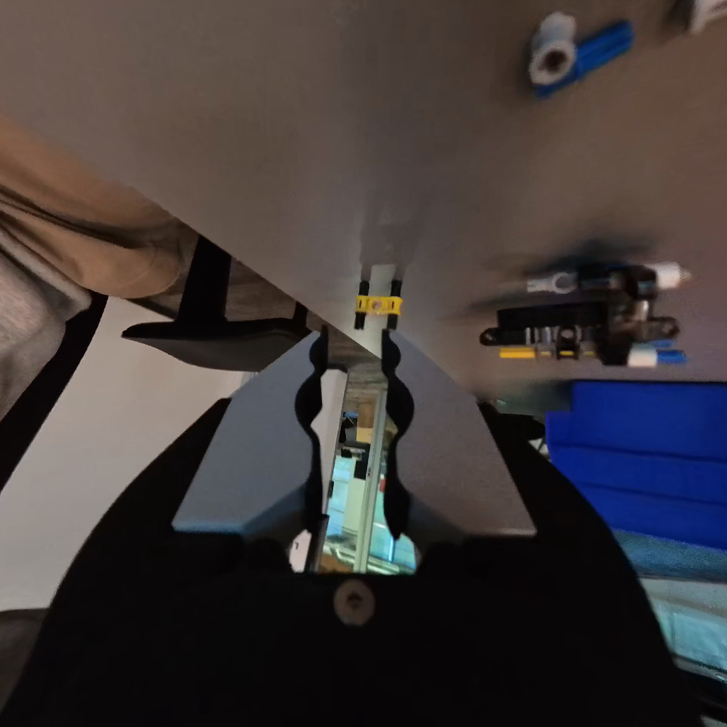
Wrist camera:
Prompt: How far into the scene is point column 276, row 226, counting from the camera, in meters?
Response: 0.14

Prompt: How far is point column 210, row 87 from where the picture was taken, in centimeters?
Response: 9

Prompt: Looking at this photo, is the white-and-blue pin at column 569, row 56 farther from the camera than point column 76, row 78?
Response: no

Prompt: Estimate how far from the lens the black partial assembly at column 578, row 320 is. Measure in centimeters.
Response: 14

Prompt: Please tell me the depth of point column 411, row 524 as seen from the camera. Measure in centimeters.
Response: 7

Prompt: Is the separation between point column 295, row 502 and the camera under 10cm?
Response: yes

